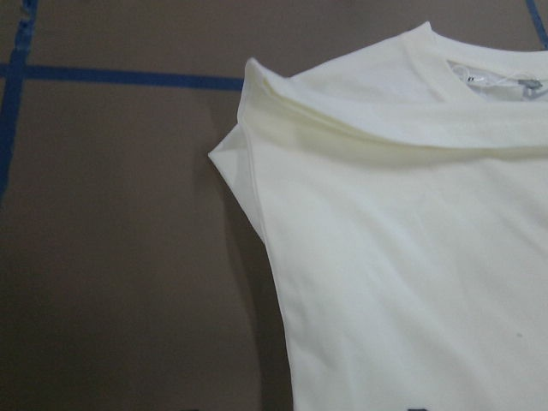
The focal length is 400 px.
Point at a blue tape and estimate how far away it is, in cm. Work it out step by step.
Pixel: (32, 72)
Endpoints: (25, 71), (242, 84)
Size in pixels = √((242 - 25)² + (84 - 71)²) = 217 px
Actual size ≈ 12.9 cm
Distance = focal length × actual size / size in pixels = 400 × 12.9 / 217 = 23.8 cm
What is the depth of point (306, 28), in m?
0.29
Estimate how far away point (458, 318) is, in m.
0.23
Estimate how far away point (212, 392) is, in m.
0.20
